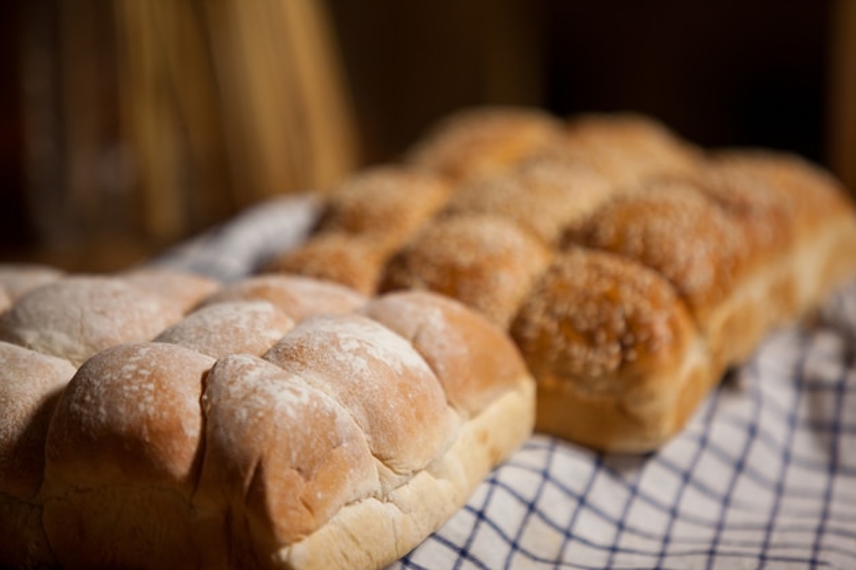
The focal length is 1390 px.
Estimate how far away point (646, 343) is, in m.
0.494
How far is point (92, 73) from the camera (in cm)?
70.2
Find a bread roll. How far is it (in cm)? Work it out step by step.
Pixel: (610, 353)
Edge pixels: (555, 260), (665, 438)
Apparent span = √((665 - 555)² + (438 - 260)²) = 209 px
Actual span ≈ 7.5 cm
Depth = focal length · actual span / apparent span = 1390 · 7.5 / 209 = 49.9 cm
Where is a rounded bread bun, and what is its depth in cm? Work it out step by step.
Pixel: (278, 455)
Edge pixels: (245, 354), (302, 537)
Apparent span = √((302 - 245)² + (537 - 354)²) = 192 px
Actual span ≈ 5.6 cm
Depth = focal length · actual span / apparent span = 1390 · 5.6 / 192 = 40.5 cm
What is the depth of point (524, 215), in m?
0.563
